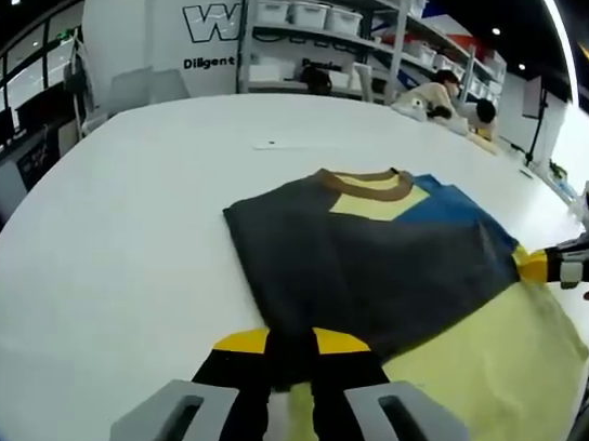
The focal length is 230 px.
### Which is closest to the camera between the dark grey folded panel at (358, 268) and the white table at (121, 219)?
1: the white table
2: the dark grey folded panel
2

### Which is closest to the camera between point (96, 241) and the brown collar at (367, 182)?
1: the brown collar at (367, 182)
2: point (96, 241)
2

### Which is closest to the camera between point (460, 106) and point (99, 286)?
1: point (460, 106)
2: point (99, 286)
2

